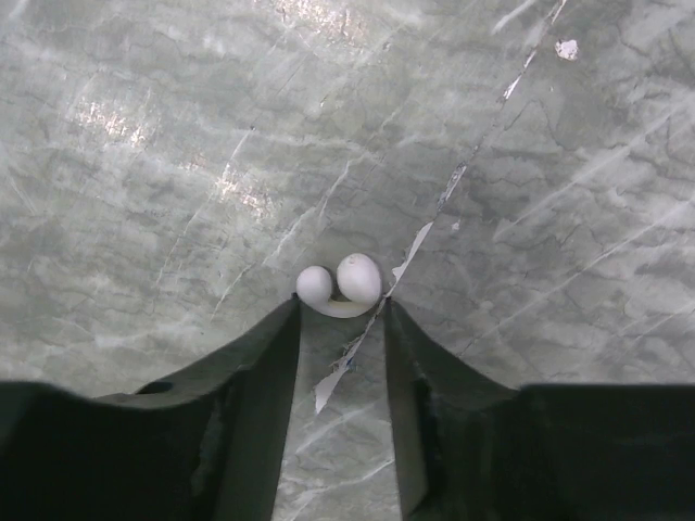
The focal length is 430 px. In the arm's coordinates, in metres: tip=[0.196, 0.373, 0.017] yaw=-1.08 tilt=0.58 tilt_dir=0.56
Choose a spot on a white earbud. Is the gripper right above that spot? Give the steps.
White earbud: pixel (358, 271)
Going straight down, the gripper lands at: (340, 307)
Error right in the image: about 0.006 m
Error up in the image: about 0.014 m
Image right, in the arm's axes = (cos(yaw), sin(yaw)) = (cos(-1.08), sin(-1.08)) = (0.471, -0.882)
Image up, in the arm's axes = (-sin(yaw), cos(yaw)) = (0.882, 0.471)
Move = error right * image right + error up * image up = 0.006 * (0.471, -0.882) + 0.014 * (0.882, 0.471) = (0.015, 0.001) m
Target = tip + move = (0.196, 0.373) + (0.015, 0.001) = (0.211, 0.374) m
Distance to move = sqrt(0.015^2 + 0.001^2) = 0.015 m
Lined up (within 0.02 m)? 0.015 < 0.02, so yes
